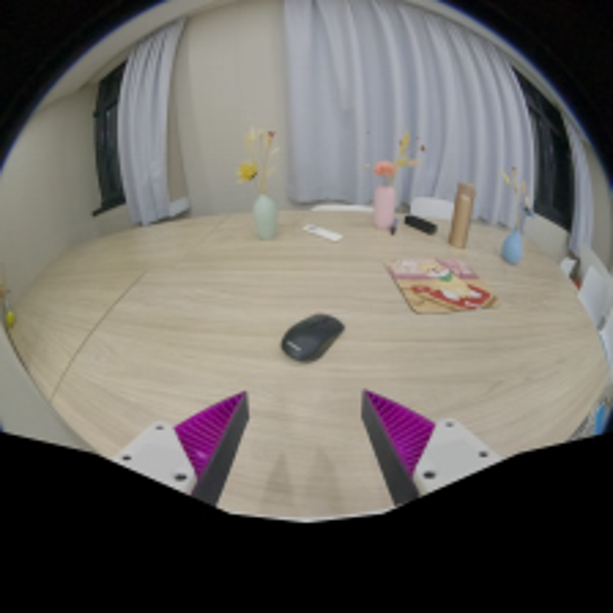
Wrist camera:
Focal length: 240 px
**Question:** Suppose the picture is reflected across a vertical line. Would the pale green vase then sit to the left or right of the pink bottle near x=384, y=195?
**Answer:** right

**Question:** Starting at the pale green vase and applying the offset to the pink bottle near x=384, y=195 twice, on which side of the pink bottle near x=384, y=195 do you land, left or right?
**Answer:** right

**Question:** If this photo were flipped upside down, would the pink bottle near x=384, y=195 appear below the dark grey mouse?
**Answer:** yes

